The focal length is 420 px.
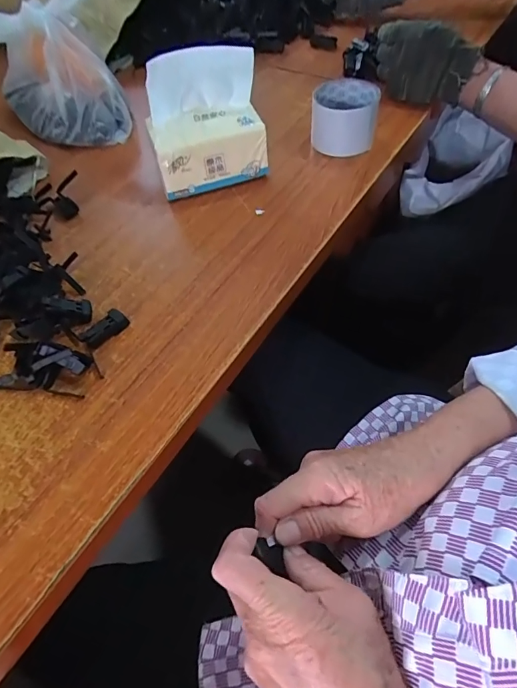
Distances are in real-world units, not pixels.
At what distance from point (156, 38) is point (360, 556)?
88.5 cm

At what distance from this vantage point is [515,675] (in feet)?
0.540

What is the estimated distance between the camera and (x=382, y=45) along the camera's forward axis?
0.614m

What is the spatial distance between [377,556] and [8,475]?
0.289m

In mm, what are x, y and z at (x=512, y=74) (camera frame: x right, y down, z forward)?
(323, -344, 538)

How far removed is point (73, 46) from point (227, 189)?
0.922 feet

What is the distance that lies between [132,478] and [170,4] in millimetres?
847

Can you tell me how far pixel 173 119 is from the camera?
486mm

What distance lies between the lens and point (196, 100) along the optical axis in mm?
492

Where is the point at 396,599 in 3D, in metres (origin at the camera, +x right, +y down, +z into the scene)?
(0.077, 0.142, 0.235)

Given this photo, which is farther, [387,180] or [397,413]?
[387,180]

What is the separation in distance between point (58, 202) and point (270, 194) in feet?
0.859

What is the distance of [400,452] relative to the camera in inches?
11.08

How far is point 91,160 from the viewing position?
59.3 cm

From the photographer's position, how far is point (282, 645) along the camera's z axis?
21.7cm

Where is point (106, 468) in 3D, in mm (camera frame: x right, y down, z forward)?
(-122, 100, 339)

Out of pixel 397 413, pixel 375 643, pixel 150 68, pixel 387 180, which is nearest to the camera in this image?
pixel 375 643

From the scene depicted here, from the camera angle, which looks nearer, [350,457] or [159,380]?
[350,457]

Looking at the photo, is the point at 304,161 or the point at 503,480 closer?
the point at 503,480

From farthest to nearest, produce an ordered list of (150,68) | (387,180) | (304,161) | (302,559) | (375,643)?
(387,180) → (304,161) → (150,68) → (302,559) → (375,643)

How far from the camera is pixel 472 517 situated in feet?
0.774

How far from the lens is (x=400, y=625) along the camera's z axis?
0.750ft

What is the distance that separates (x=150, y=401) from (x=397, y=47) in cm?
58.6
